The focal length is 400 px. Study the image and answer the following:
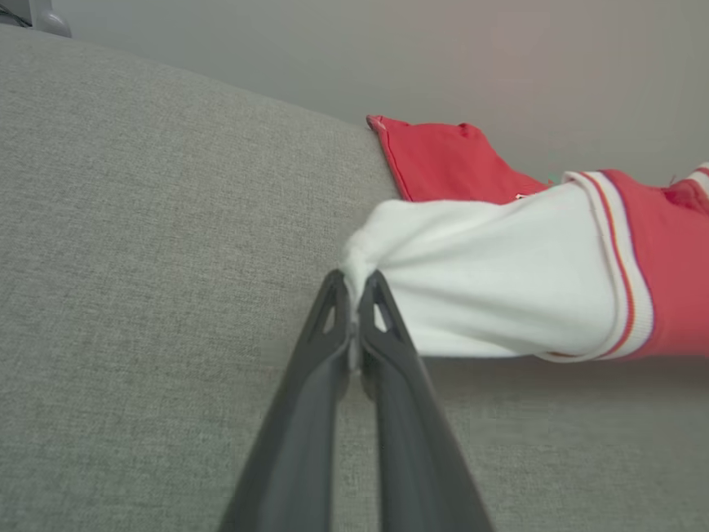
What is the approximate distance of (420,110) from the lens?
585 mm

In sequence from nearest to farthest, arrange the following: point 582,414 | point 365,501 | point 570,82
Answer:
point 365,501, point 582,414, point 570,82

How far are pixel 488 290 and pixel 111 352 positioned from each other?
0.141 m

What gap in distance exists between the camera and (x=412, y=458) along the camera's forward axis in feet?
0.199

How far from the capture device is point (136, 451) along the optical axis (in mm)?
136

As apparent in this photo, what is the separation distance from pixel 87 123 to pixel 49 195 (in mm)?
65

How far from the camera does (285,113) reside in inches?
12.46

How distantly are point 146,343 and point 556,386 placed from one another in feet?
0.691

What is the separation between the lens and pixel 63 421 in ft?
0.436

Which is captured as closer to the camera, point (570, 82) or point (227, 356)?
point (227, 356)

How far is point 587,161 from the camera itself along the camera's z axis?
643 mm

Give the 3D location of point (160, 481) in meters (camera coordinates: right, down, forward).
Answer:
(-0.066, 0.074, 0.134)

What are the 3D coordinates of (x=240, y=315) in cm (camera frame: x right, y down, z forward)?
(-5.2, 2.2, 18.2)

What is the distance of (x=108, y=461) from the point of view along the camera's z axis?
13.2cm

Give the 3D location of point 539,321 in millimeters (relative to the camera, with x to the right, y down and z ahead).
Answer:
(59, 18, 130)

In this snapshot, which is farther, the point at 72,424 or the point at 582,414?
the point at 582,414

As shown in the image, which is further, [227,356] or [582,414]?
[582,414]

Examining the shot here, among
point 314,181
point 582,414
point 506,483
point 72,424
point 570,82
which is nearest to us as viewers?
point 72,424

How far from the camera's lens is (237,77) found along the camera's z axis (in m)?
0.550

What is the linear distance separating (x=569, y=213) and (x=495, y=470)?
0.385ft

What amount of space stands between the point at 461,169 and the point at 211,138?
0.213 metres

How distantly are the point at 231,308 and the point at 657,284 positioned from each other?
177 millimetres

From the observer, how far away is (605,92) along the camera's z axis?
0.560 meters
